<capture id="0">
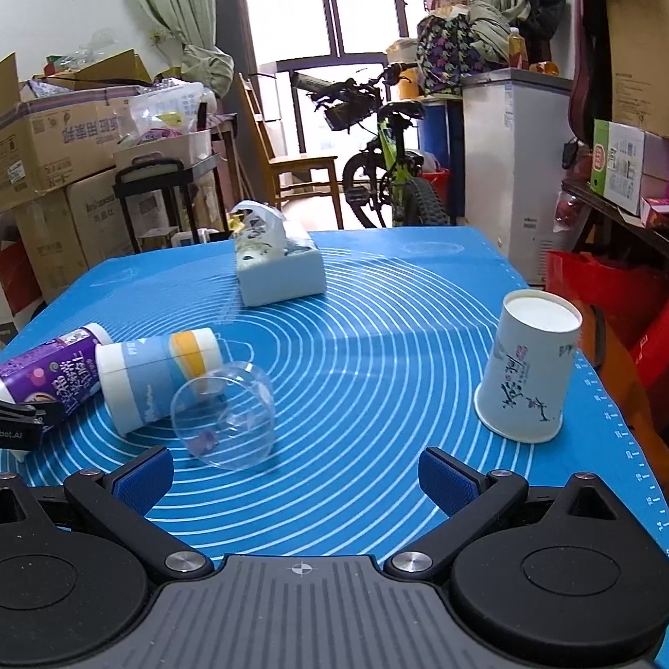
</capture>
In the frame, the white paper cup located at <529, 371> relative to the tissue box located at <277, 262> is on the right.
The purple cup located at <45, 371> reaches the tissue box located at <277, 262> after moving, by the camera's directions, 18 cm right, 11 cm up and 13 cm forward.
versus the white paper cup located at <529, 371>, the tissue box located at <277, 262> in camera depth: farther
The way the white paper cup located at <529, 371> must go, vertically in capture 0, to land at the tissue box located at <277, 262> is up.
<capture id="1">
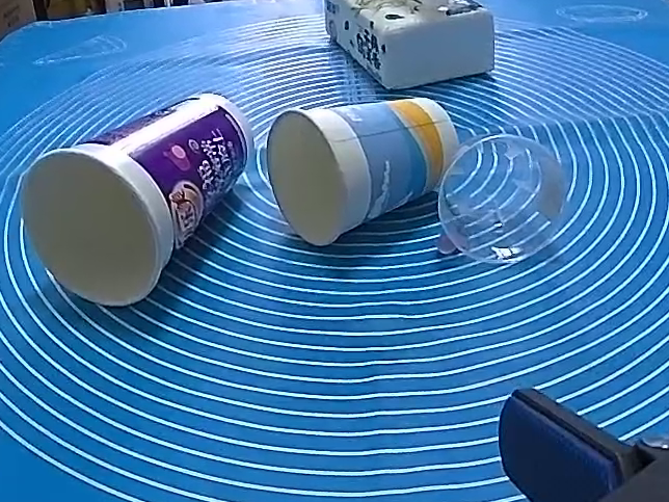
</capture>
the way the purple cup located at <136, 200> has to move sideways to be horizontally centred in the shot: right.
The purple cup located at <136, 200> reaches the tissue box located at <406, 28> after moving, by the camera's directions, 16 cm right, 12 cm up and 19 cm forward.
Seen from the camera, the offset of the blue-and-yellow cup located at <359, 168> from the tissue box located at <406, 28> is 6 cm left, 11 cm down and 16 cm back.
